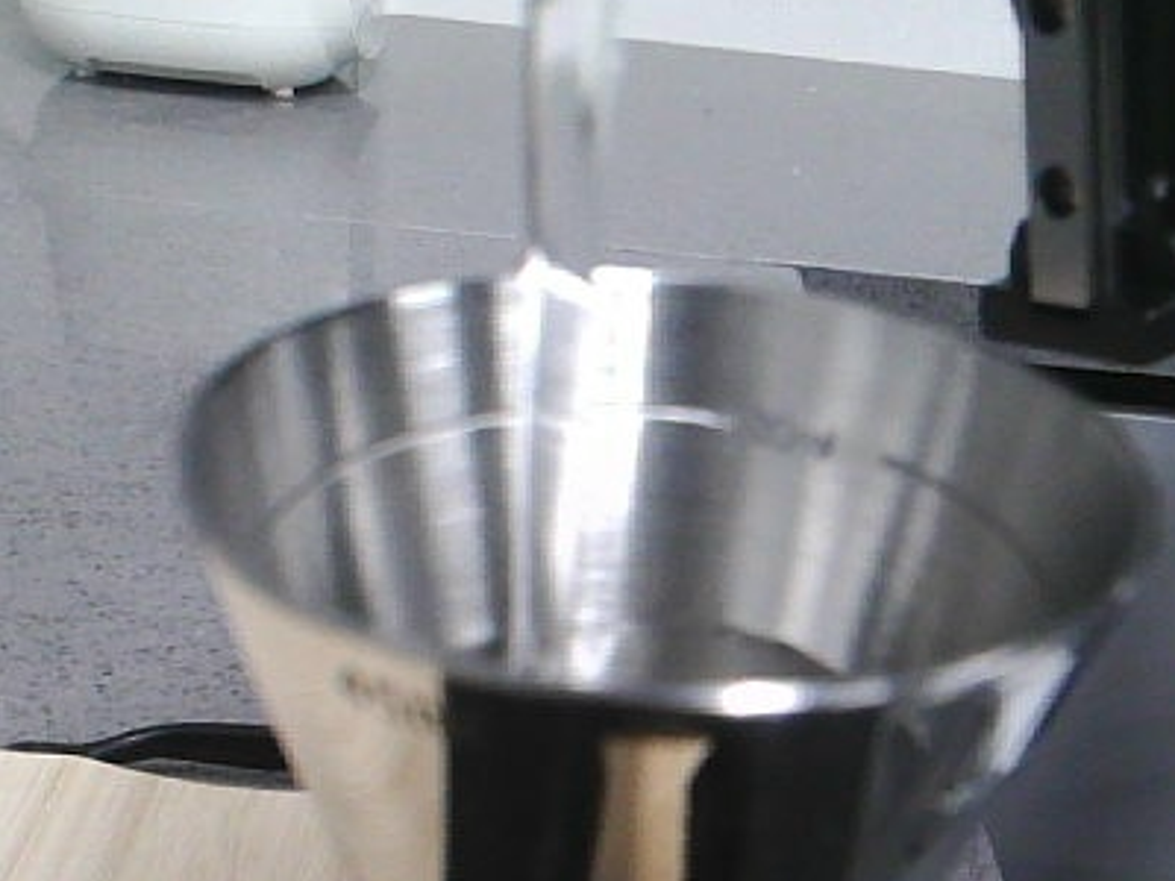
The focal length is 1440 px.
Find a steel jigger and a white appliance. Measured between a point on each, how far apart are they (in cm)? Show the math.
Steel jigger: at (659, 606), depth ≈ 10.1 cm
White appliance: at (283, 42), depth ≈ 87.4 cm
Difference in the image plane ≈ 40.6 cm
Depth difference = 87.4 - 10.1 = 77.3 cm
Total distance = sqrt(difference in the image plane^2 + depth difference^2) = sqrt(40.6^2 + 77.3^2) = 87.3 cm
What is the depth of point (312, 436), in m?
0.086
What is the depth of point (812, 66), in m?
1.190
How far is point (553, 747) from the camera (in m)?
0.054
